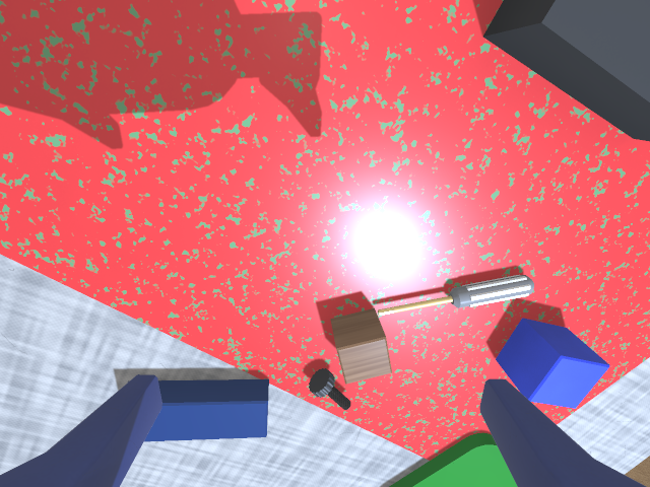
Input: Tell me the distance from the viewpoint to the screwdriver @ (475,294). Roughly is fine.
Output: about 9 inches
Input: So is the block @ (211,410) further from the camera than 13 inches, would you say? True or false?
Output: false
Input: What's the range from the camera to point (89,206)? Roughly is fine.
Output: about 7 inches
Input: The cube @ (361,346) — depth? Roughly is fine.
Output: about 8 inches
